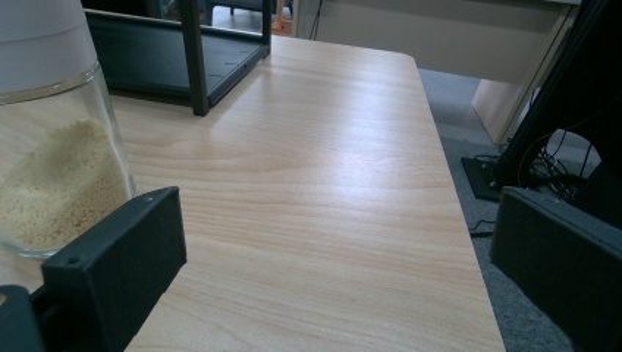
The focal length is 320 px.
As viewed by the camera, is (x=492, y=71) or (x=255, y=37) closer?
(x=255, y=37)

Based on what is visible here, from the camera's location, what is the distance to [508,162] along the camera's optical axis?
1.289 meters

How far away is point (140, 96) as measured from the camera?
289 mm

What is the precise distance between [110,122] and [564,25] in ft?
5.967

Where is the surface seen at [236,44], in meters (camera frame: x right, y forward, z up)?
(-0.091, 0.397, 0.164)

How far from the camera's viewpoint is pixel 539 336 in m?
0.845

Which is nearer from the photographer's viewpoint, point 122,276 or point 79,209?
point 122,276

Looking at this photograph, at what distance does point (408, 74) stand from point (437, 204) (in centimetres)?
26.3

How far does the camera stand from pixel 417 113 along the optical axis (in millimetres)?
316

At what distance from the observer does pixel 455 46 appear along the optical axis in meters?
1.518

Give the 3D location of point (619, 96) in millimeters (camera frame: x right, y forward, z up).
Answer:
(993, 1018, 255)

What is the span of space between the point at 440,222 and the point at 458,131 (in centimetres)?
180.3

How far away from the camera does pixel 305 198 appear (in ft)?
0.650

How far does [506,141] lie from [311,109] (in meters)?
1.758

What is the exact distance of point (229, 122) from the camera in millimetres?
266

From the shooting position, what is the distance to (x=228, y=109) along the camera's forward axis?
286 millimetres

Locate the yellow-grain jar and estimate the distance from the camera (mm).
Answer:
[56, 138], 113 mm
